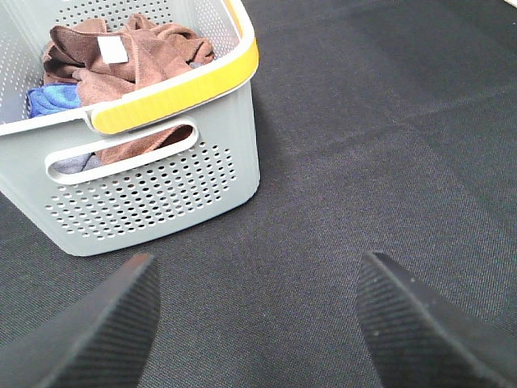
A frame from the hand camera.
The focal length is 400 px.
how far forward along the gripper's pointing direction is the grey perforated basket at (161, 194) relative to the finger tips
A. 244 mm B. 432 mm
A

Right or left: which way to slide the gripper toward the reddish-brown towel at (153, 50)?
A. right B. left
B

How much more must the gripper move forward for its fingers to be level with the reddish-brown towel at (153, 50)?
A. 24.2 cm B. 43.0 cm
B

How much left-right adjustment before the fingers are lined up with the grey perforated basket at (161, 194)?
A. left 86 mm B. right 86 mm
A

